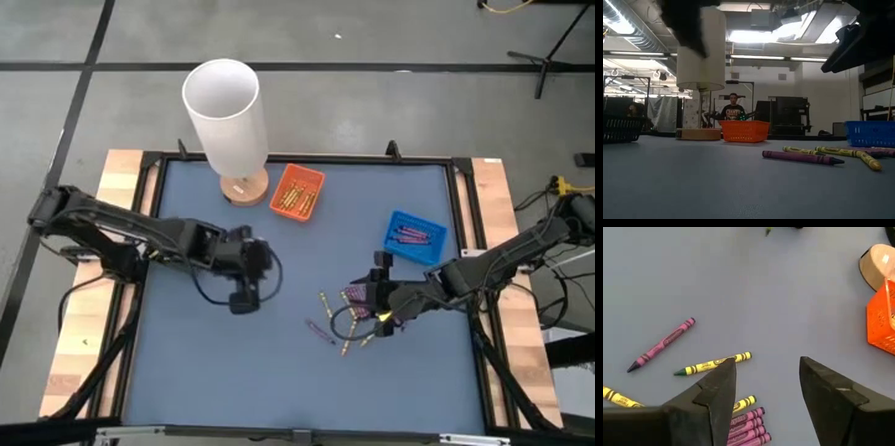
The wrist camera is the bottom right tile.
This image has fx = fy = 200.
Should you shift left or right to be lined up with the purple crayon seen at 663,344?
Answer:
Left
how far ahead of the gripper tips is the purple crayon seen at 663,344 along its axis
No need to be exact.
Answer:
About 11 cm
